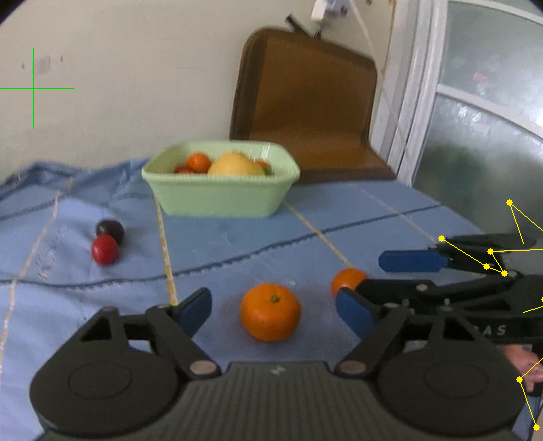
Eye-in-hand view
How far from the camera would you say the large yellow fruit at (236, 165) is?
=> roughly 9.9 inches
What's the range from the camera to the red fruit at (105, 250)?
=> roughly 6.8 inches
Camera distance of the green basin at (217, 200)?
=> roughly 9.9 inches
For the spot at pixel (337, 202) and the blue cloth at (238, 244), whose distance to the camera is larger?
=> the spot at pixel (337, 202)
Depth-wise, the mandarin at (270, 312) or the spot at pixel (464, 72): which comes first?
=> the mandarin at (270, 312)
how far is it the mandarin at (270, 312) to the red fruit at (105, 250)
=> roughly 5.7 inches
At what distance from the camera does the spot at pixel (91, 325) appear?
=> roughly 2.7 inches
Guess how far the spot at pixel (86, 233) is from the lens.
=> roughly 8.2 inches
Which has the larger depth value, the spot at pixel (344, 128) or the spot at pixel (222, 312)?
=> the spot at pixel (344, 128)
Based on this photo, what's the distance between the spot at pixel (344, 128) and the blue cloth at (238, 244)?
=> roughly 17.6 inches
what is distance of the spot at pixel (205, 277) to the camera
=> roughly 7.5 inches
